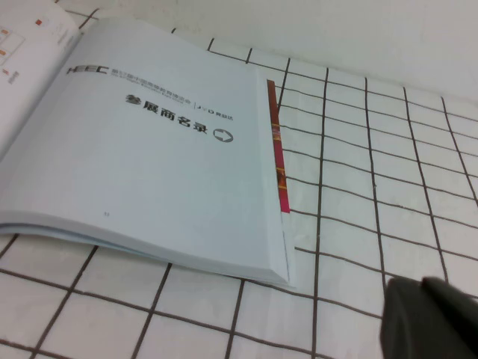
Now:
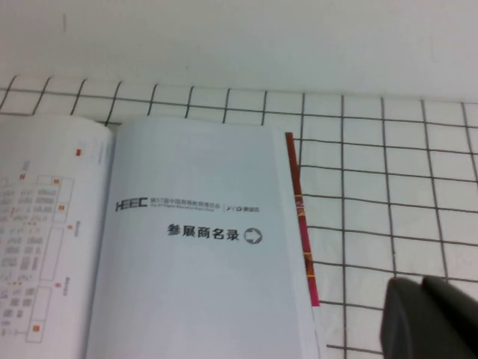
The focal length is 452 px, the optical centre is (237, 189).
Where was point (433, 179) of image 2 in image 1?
[414, 140]
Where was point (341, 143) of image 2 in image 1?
[324, 98]
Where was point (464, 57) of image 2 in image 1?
[451, 40]
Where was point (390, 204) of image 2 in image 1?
[371, 150]
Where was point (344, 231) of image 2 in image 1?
[322, 160]
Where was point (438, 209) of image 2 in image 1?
[419, 162]
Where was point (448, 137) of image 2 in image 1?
[428, 116]
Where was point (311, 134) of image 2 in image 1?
[293, 86]
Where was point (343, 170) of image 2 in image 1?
[324, 116]
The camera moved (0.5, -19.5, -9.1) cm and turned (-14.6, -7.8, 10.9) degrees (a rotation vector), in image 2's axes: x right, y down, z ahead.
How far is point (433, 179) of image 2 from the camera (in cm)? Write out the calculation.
Same point in image 1: (414, 140)
Lens distortion: small
Without the rotation = (414, 140) rotated by (14.6, 7.8, -10.9) degrees = (480, -35)
Parallax in y = -35 - 179 = -214 px
Pixels from centre = -35 - 189 = -224 px
Depth = (focal length * move down - pixels from centre * move ahead) / parallax = (452 * (-19.5) - (-224) * (-9.1)) / (-214) = (-8814 - 2038.4) / (-214) = -10852.4 / (-214) = 50.7 cm
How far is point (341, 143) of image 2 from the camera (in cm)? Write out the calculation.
Same point in image 1: (324, 98)
Lens distortion: small
Without the rotation = (324, 98) rotated by (14.6, 7.8, -10.9) degrees = (368, -61)
Parallax in y = -61 - 143 = -204 px
Pixels from centre = -61 - 189 = -250 px
Depth = (focal length * move down - pixels from centre * move ahead) / parallax = (452 * (-19.5) - (-250) * (-9.1)) / (-204) = (-8814 - 2275) / (-204) = -11089 / (-204) = 54.4 cm
